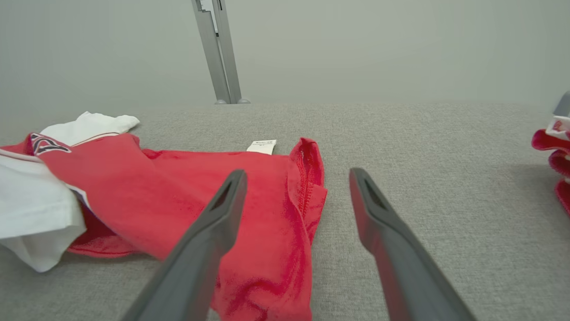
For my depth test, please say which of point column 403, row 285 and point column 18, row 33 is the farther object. point column 18, row 33
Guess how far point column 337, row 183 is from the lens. approximately 0.232 meters
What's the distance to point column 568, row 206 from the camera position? approximately 0.193 meters
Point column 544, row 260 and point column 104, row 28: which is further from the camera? point column 104, row 28
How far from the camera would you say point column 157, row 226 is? approximately 0.150 meters
